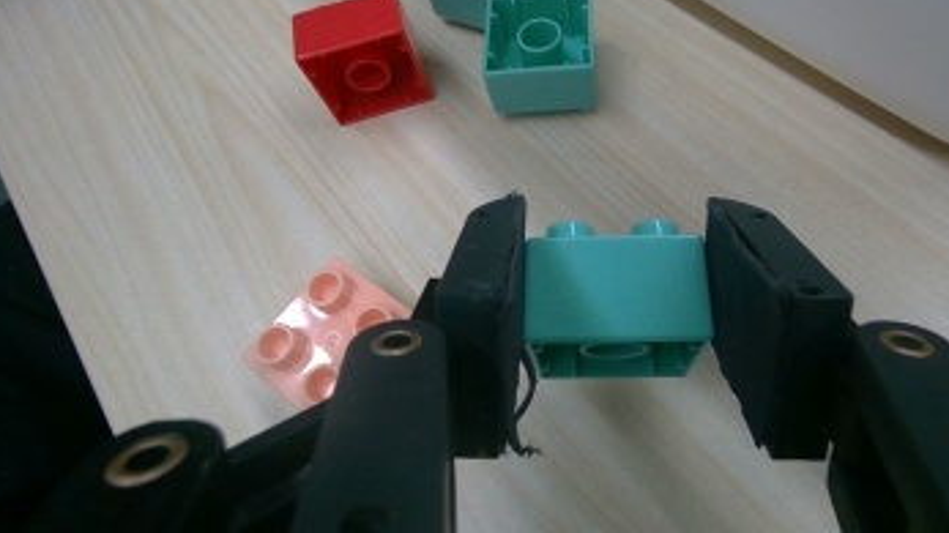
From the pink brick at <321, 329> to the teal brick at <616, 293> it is 8.0 cm.
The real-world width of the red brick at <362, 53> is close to 3.2 cm.
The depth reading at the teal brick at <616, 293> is 9.6 cm.
